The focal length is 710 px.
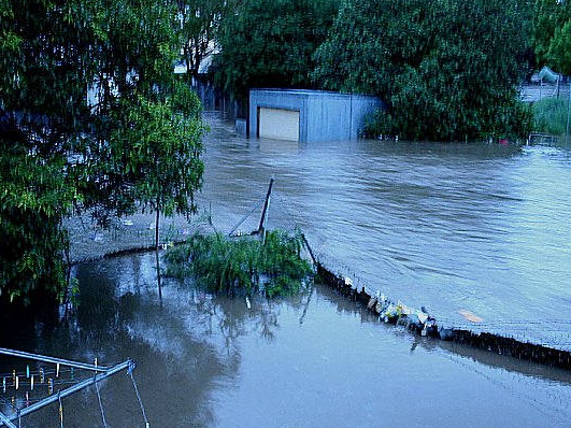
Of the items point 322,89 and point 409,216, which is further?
point 322,89

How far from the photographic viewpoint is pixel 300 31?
137 ft

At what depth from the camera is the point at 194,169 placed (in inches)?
450

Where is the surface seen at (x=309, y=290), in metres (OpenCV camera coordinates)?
(0.46, 1.51, 13.97)

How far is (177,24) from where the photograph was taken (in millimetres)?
12214

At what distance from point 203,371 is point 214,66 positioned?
4289cm

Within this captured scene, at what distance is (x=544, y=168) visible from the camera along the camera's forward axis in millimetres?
29056

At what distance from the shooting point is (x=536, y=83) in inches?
2974

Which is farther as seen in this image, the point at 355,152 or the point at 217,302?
the point at 355,152

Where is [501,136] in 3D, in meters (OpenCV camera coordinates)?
(11.21, -4.04, 38.00)

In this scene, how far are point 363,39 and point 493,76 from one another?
6.84m

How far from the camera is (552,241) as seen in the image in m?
17.3

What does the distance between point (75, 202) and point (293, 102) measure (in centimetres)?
2673

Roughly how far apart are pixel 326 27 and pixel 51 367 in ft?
116

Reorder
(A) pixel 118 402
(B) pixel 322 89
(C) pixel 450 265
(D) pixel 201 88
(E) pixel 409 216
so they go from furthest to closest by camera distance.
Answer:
1. (D) pixel 201 88
2. (B) pixel 322 89
3. (E) pixel 409 216
4. (C) pixel 450 265
5. (A) pixel 118 402

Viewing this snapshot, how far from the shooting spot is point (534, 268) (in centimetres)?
1505

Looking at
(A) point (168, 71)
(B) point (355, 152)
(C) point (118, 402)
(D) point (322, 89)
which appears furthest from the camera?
(D) point (322, 89)

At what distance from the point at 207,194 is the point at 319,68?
19277 mm

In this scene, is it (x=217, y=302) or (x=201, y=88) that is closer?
(x=217, y=302)

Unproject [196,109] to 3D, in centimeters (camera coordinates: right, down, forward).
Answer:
(-156, -183, 1238)

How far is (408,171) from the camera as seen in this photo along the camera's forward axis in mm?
28365

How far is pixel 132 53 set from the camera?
10.9 meters

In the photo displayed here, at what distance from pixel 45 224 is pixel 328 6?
1393 inches
